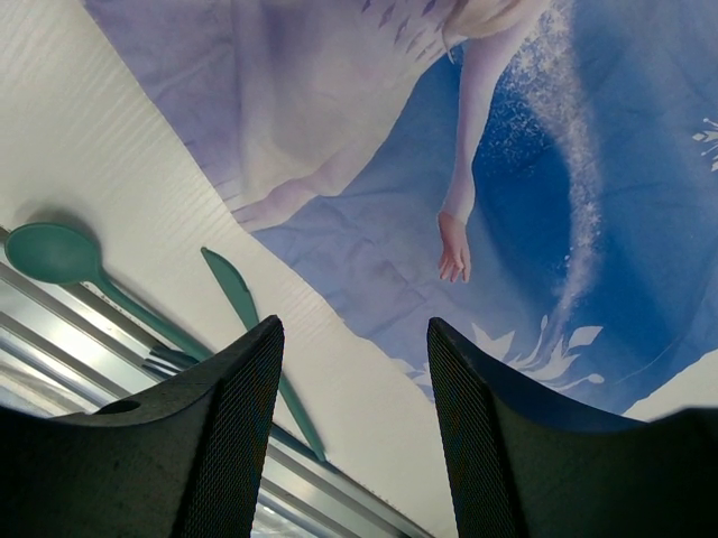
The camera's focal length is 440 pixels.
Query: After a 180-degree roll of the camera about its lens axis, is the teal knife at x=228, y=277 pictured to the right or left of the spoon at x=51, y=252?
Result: left
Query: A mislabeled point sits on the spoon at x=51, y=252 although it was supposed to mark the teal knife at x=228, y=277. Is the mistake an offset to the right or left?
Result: left
